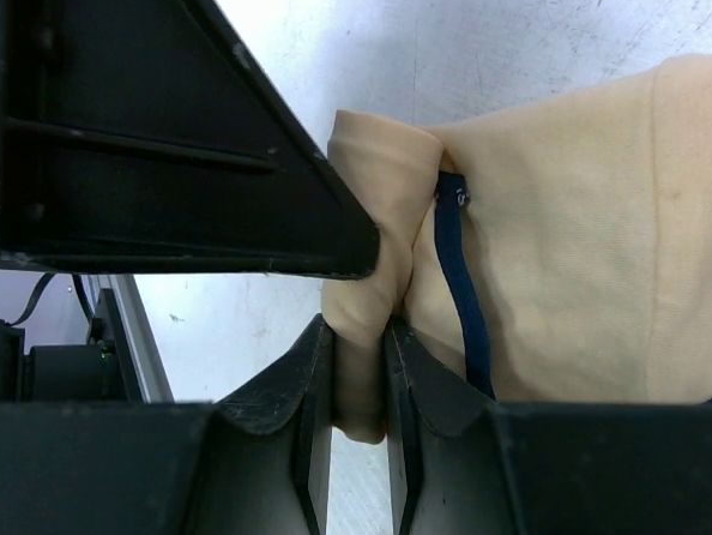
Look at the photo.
Operator: In this image, which is closer: the spot at <17, 11> or the spot at <421, 97>?
Robot: Of the spot at <17, 11> and the spot at <421, 97>, the shallower in depth is the spot at <17, 11>.
Operator: Out of the spot at <563, 107> and the spot at <82, 103>, which one is the farther away?
Robot: Of the two, the spot at <563, 107> and the spot at <82, 103>, the farther is the spot at <563, 107>.
Operator: whats closer to the camera the spot at <243, 352> or the spot at <179, 78>
Robot: From the camera's viewpoint, the closer of the spot at <243, 352> and the spot at <179, 78> is the spot at <179, 78>.
Operator: What's the distance between the spot at <179, 78> and the spot at <563, 107>? Use centimeters. A rough figure will do.
Robot: The spot at <563, 107> lies at a distance from the spot at <179, 78> of about 9 cm.
Operator: How far is the spot at <269, 367> to the spot at <17, 11>? Use centimeters. A rough figure will do.
Robot: Measured point to point, the spot at <269, 367> and the spot at <17, 11> are 8 cm apart.
Operator: Not the pixel distance, the real one: how far is the spot at <82, 103> from the spot at <421, 97>? Use centimeters. A rough figure will do.
Robot: The straight-line distance between the spot at <82, 103> and the spot at <421, 97> is 10 cm.
